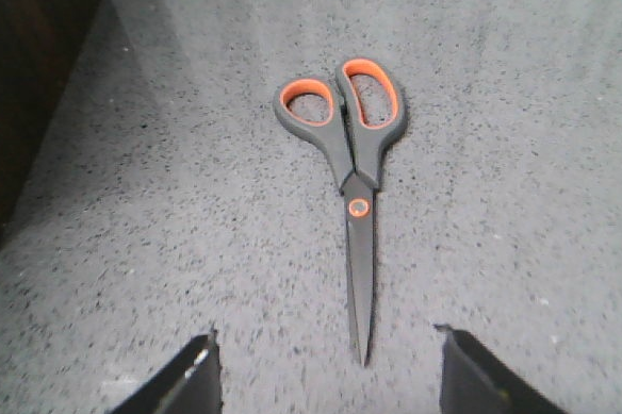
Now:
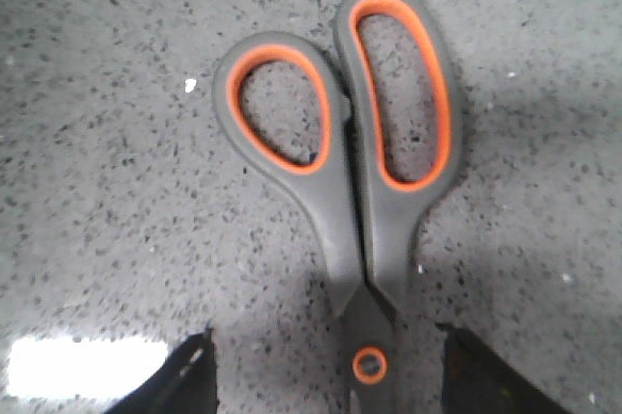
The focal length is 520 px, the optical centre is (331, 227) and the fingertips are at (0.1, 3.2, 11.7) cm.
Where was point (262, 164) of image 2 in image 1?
[297, 124]
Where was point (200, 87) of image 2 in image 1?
[267, 106]
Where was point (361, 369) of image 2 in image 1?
[354, 209]
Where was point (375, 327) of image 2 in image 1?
[361, 191]
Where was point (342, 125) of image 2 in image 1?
[340, 107]
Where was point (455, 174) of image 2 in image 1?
[402, 121]
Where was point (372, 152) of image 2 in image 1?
[356, 115]
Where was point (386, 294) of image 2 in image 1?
[366, 172]
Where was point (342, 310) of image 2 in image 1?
[341, 184]
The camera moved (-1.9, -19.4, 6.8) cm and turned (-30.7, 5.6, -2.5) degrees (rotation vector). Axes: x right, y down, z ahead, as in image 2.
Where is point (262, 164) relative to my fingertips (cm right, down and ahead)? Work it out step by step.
Match in image 1: (297, 124)
Lens distortion: small
With the camera's turn undone = (297, 124) rotated by (30.7, -5.6, 2.5) degrees = (238, -248)
Disparity in y = -248 − 164 = -412 px
Pixels from centre = -248 − 227 = -475 px
Depth = (focal length × move down − pixels from centre × move ahead) ÷ disparity = (520 × (-19.4) − (-475) × 6.8) ÷ (-412) = (-10088 − (-3230)) ÷ (-412) = -6858 ÷ (-412) = 16.6 cm
Right of the camera = (x − centre x) × depth ÷ focal length = (262 − 331) × 16.6 ÷ 520 = -2.2 cm
Down from the camera = (y − centre y) × depth ÷ focal length = (164 − 227) × 16.6 ÷ 520 = -2.0 cm
From the fingertips = (right, down, depth) − fingertips = (-2.2, -2.0, 16.6) − (0.1, 3.2, 11.7) = (-2.3, -5.2, 4.9) cm
Between the fingers? no
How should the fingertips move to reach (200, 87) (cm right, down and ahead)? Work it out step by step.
Match in image 1: (267, 106)
Lens distortion: small
With the camera's turn undone = (267, 106) rotated by (30.7, -5.6, 2.5) degrees = (196, -285)
Disparity in y = -285 − 87 = -372 px
Pixels from centre = -285 − 227 = -512 px
Depth = (focal length × move down − pixels from centre × move ahead) ÷ disparity = (520 × (-19.4) − (-512) × 6.8) ÷ (-372) = (-10088 − (-3481.6)) ÷ (-372) = -6606.4 ÷ (-372) = 17.8 cm
Right of the camera = (x − centre x) × depth ÷ focal length = (200 − 331) × 17.8 ÷ 520 = -4.5 cm
Down from the camera = (y − centre y) × depth ÷ focal length = (87 − 227) × 17.8 ÷ 520 = -4.8 cm
From the fingertips = (right, down, depth) − fingertips = (-4.5, -4.8, 17.8) − (0.1, 3.2, 11.7) = (-4.6, -8.0, 6.1) cm
Between the fingers? no
